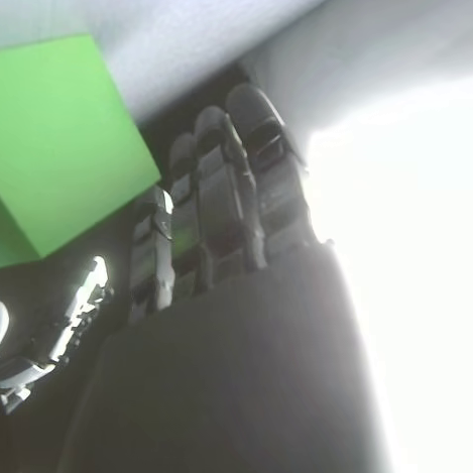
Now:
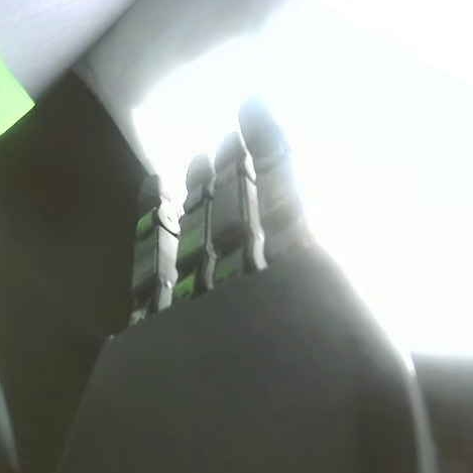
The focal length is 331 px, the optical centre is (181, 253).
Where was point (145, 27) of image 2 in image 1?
[391, 6]
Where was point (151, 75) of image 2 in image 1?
[370, 88]
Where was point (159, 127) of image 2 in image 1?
[351, 167]
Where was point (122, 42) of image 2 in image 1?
[334, 29]
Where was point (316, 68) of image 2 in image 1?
out of view
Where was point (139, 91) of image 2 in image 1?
[337, 109]
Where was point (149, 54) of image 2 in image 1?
[380, 54]
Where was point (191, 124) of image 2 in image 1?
[415, 178]
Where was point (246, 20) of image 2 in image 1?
out of view
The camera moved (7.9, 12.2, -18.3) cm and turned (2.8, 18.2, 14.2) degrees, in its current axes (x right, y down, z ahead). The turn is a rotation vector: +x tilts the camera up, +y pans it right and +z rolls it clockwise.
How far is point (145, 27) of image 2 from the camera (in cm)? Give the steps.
In image 1: (391, 6)
Lens distortion: too large to triangulate
Estimated depth ≈ 48.2 cm
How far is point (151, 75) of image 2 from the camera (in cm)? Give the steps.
In image 1: (370, 88)
Lens distortion: small
With the camera's turn undone = (370, 88) rotated by (-2.8, -18.2, -14.2) degrees = (210, 98)
Shift in x = 210 - 151 = 59 px
Pixels from centre = 210 - 181 = 29 px
Depth = (focal length × move right - pixels from centre × move ahead) / shift = (331 × 7.9 - 29 × (-18.3)) / 59 = (2614.9 - (-530.7)) / 59 = 3145.6 / 59 = 53.3 cm
